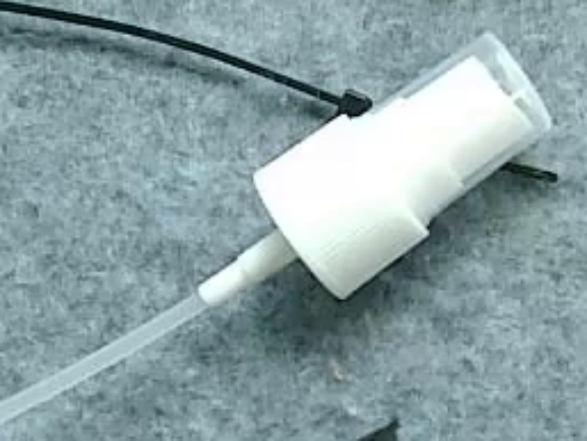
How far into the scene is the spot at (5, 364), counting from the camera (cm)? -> 17.6
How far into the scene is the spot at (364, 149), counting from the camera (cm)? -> 14.8
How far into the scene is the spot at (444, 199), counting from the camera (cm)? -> 14.9
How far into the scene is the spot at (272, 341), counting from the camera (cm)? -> 16.5
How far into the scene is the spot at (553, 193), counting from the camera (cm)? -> 15.8
